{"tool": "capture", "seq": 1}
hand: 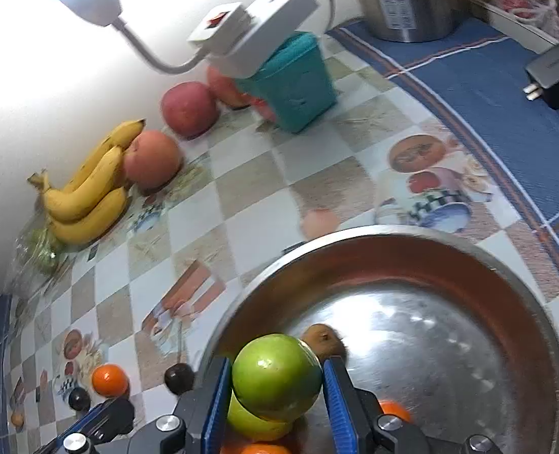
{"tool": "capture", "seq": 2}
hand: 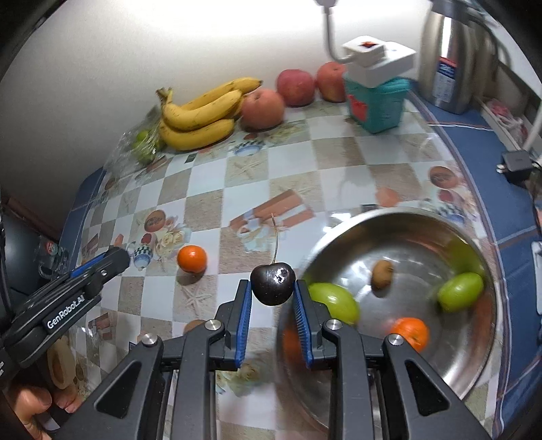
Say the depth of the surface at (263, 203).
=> Estimated at 26.2 cm.
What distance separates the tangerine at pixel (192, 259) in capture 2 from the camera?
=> Depth: 22.3 cm.
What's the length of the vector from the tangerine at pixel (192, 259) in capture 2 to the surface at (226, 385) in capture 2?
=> My estimate is 15.1 cm.
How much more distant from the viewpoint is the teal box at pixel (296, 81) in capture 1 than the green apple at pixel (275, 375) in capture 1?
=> by 17.3 cm
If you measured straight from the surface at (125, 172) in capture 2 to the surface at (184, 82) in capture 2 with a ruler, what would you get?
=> About 26.6 cm.
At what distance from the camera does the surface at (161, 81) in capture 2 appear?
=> The camera is 33.4 cm from the surface at (161, 81) in capture 2.
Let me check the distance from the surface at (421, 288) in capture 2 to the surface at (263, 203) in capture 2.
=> It comes to 21.3 cm.
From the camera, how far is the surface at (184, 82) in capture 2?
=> About 34.4 cm from the camera.
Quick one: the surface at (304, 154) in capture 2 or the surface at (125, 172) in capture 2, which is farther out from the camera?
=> The surface at (125, 172) in capture 2 is further.
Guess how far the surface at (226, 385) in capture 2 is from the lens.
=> It's about 18.2 cm away.
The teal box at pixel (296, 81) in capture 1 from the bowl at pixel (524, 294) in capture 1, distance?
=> Estimated: 24.9 cm.
